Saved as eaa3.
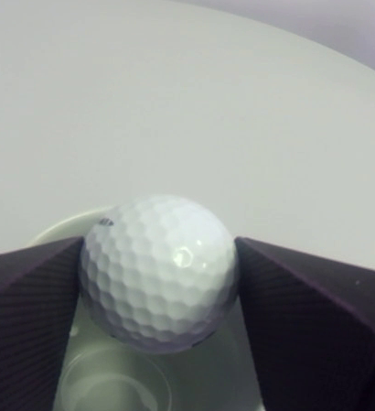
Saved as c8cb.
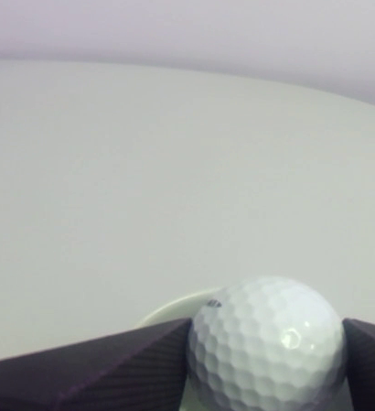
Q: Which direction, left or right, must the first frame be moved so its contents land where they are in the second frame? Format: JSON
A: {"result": "right"}
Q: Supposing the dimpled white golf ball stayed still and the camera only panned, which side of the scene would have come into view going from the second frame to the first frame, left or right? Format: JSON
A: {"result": "right"}
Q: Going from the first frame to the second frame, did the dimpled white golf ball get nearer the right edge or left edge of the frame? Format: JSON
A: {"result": "right edge"}
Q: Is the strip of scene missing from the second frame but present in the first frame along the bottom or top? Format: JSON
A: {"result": "bottom"}
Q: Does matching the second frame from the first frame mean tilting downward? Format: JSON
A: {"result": "no"}
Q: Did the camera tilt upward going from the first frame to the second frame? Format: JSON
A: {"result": "yes"}
